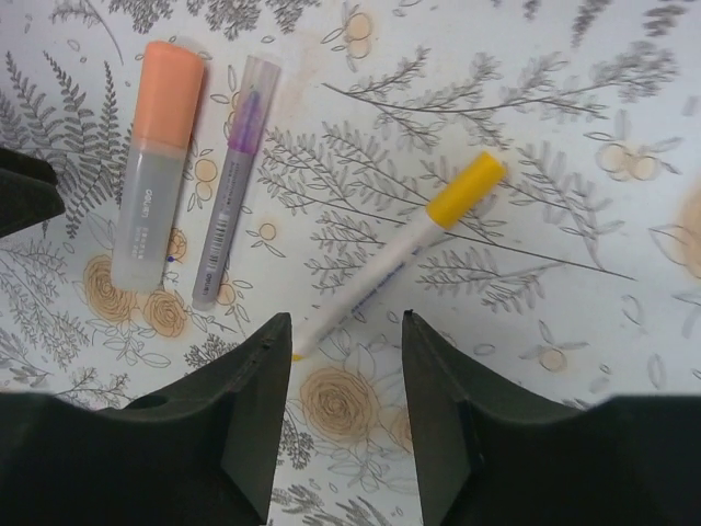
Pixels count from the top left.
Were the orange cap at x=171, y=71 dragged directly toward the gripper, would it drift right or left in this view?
Right
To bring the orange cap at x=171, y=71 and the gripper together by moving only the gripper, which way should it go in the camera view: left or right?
Left
